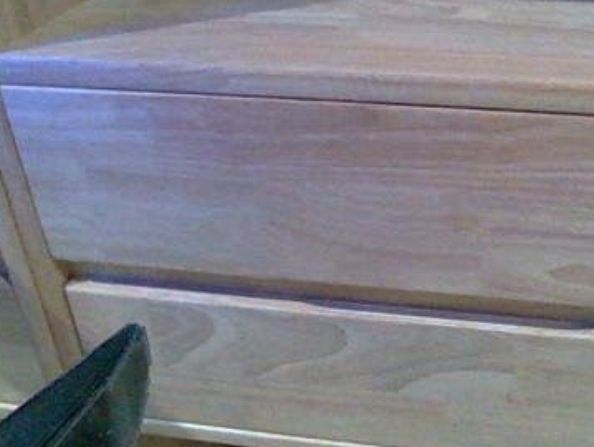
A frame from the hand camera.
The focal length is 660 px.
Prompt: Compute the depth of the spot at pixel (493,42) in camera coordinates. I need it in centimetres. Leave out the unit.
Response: 38

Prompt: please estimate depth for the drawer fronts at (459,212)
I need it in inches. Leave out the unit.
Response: 15

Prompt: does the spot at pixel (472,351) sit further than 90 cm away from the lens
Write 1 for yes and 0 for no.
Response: 0

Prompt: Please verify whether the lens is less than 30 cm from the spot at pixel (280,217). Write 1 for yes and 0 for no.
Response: 0

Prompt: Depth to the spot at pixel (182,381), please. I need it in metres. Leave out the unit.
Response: 0.53

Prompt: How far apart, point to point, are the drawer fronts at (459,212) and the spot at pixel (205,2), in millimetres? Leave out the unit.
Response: 244

